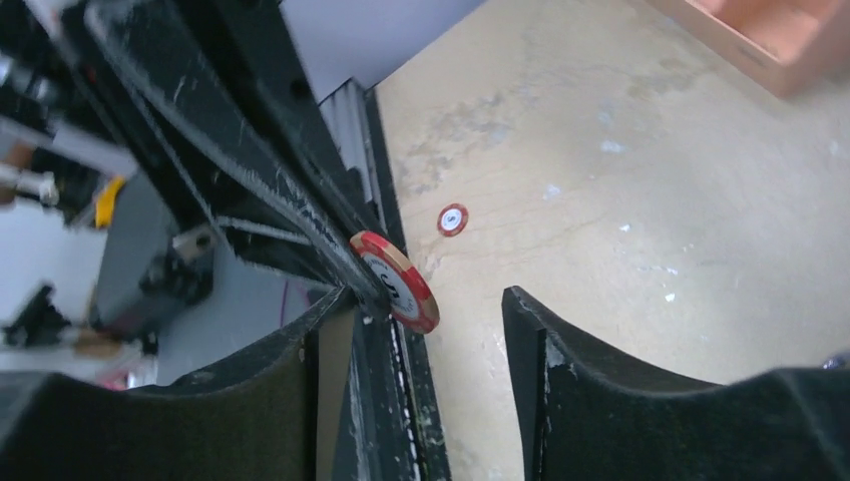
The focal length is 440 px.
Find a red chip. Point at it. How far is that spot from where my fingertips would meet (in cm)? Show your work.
Where the fingertips would meet: at (428, 292), depth ≈ 15.0 cm
Red chip: at (394, 279), depth ≈ 13.8 cm
Forward = object depth - fingertip depth = 13.8 - 15.0 = -1.2 cm
Right of the fingertips ≈ -1.1 cm
Down from the fingertips ≈ -0.5 cm
Straight-line distance = √(forward² + right² + down²) = √((-1.2)² + (-1.1)² + (-0.5)²) = 1.7 cm
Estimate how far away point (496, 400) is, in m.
0.391
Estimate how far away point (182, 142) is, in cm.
15.1
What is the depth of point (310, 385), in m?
0.094
